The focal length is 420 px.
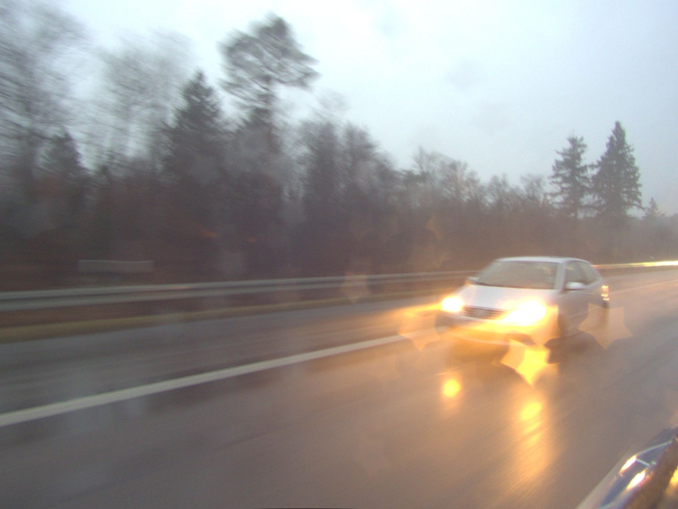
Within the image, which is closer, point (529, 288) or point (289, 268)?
point (529, 288)

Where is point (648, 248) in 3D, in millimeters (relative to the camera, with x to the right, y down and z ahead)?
(38864, -791, 56184)

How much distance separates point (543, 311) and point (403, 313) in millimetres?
4126

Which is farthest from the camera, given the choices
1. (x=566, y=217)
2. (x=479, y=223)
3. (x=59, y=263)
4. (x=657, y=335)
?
(x=566, y=217)

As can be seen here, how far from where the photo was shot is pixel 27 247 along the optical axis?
25166mm

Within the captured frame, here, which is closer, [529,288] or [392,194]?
[529,288]

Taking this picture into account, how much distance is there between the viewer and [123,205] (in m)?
28.7

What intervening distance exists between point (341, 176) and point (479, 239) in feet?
65.2

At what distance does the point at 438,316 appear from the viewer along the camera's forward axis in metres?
10.1

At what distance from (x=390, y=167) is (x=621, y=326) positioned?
38.1m

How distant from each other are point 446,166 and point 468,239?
1078 inches

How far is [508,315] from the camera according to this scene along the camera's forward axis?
21.4ft

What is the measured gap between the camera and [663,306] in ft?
35.6

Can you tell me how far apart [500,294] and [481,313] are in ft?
1.41

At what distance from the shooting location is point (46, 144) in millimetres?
28968

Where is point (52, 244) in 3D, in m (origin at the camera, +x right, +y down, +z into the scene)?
(-18.36, -0.59, 25.66)

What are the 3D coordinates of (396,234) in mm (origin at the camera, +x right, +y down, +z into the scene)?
(6539, -2192, 49039)

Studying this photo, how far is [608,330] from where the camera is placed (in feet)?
25.6

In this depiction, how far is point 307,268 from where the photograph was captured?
36640 millimetres

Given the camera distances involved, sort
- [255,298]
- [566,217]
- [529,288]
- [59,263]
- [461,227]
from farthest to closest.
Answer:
[566,217], [461,227], [59,263], [255,298], [529,288]

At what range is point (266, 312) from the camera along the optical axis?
33.8 ft

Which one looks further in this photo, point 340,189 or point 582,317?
point 340,189

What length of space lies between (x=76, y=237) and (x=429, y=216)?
63.3 m
